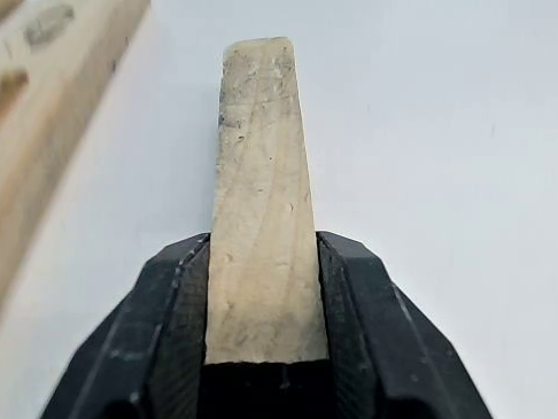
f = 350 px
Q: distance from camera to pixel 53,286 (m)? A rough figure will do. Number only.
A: 0.10
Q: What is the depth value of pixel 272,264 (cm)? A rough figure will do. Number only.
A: 9
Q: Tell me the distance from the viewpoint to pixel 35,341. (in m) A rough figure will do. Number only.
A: 0.09
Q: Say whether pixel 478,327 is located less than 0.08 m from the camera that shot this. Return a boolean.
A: False
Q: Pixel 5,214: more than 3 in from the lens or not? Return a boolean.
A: True
